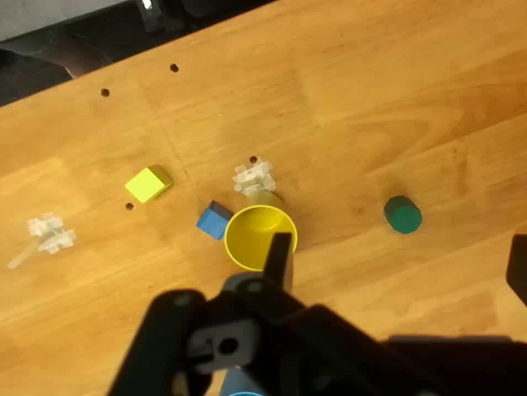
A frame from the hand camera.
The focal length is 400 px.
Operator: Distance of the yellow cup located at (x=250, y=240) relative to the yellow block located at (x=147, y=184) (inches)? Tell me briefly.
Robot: That's roughly 5.2 inches.
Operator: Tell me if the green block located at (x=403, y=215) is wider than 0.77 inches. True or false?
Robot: True.
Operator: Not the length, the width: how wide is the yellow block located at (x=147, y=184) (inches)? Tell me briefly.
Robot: The yellow block located at (x=147, y=184): about 1.7 inches.
